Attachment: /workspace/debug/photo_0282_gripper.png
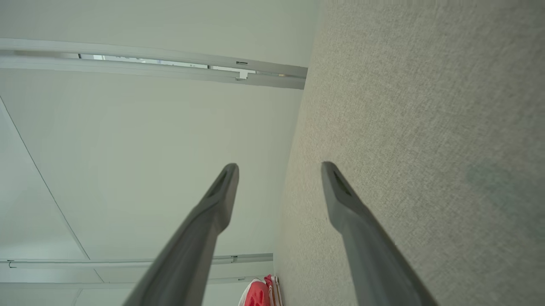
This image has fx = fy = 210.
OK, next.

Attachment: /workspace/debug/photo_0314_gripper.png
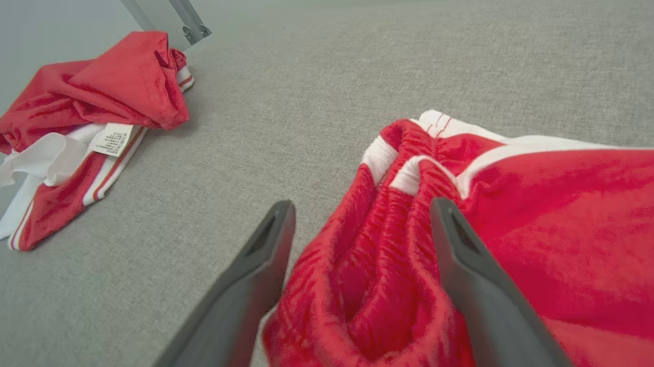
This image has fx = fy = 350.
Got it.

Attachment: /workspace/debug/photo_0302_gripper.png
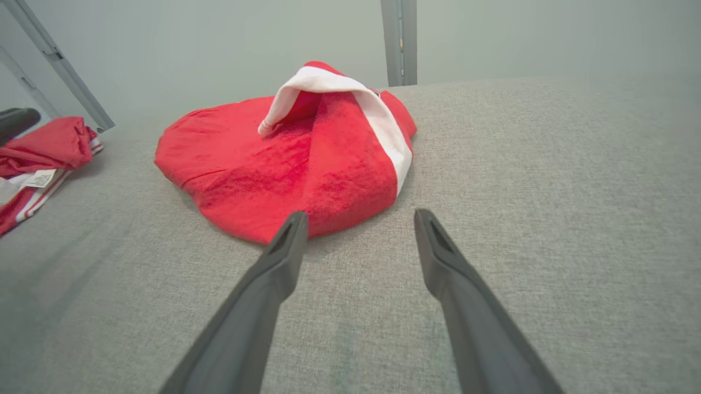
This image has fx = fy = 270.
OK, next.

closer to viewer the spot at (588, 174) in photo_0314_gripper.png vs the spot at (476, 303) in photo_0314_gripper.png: The spot at (476, 303) in photo_0314_gripper.png
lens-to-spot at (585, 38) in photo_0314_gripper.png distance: 202 mm
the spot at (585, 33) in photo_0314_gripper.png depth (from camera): 206 mm
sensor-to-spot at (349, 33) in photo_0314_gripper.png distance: 318 mm
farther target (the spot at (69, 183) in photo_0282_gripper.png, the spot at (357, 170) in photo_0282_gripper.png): The spot at (69, 183) in photo_0282_gripper.png
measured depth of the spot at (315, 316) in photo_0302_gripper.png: 155 mm
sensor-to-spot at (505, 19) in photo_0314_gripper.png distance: 251 mm
